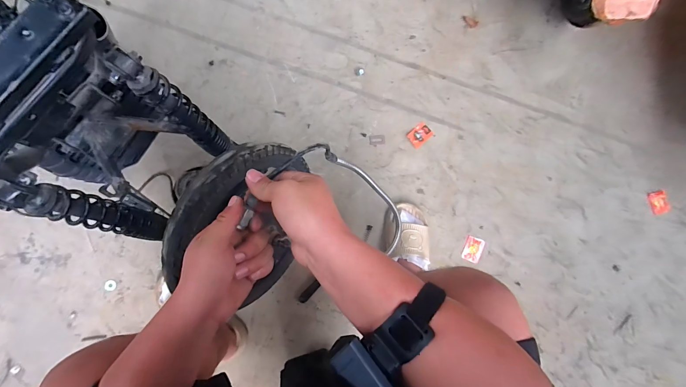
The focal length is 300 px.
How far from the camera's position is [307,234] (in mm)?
278

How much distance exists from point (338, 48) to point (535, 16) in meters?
0.629

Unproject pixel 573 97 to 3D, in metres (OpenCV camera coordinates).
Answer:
(0.691, -0.288, 0.887)

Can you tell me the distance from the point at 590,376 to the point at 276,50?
4.241 ft

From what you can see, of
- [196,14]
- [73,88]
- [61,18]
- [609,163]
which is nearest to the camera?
[61,18]

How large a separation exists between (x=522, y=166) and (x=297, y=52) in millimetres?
755

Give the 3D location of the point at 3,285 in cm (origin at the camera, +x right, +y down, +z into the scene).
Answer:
(-90.3, 24.4, 78.6)

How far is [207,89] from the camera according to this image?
0.850 metres

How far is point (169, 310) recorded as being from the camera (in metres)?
0.285

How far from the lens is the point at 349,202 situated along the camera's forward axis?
85.1 cm

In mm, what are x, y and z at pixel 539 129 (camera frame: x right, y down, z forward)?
(581, -188, 872)

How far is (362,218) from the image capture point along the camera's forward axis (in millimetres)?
840

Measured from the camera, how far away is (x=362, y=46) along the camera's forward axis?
35.27 inches

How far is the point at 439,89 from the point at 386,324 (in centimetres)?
79.8

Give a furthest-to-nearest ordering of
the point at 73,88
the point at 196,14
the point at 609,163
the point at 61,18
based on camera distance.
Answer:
the point at 196,14 > the point at 609,163 > the point at 73,88 > the point at 61,18

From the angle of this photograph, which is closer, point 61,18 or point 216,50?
point 61,18

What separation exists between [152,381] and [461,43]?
103.0 cm

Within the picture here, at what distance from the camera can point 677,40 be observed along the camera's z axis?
2.893 feet

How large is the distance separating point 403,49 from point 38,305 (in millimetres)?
1240

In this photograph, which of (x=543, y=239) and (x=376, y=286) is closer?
(x=376, y=286)

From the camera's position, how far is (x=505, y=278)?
833 mm

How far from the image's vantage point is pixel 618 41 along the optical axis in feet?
2.807

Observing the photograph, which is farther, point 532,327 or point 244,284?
point 532,327
